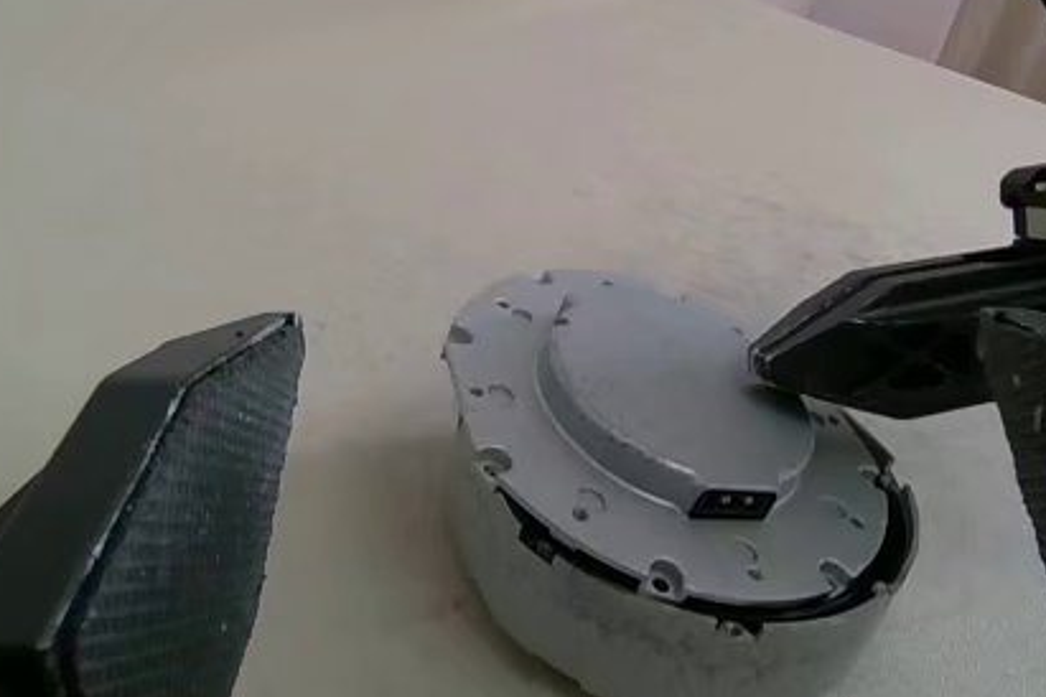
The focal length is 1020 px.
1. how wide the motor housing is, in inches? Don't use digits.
four inches
